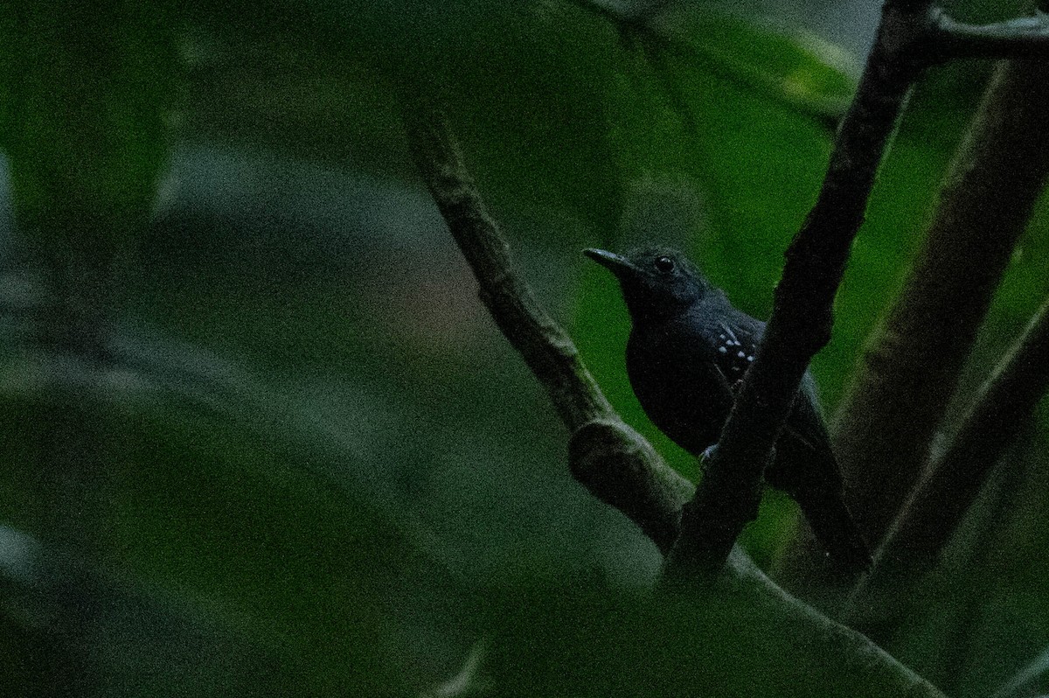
Going straight from the small black bird near <707, 383> to the diagonal branch near <545, 345> covers 4.8 inches.
The depth of the small black bird near <707, 383> is 29.0 inches.
The diagonal branch near <545, 345> and the spot at pixel <872, 474> differ in depth, and the closer of them is the diagonal branch near <545, 345>.
The depth of the spot at pixel <211, 592> is 13.5 inches.
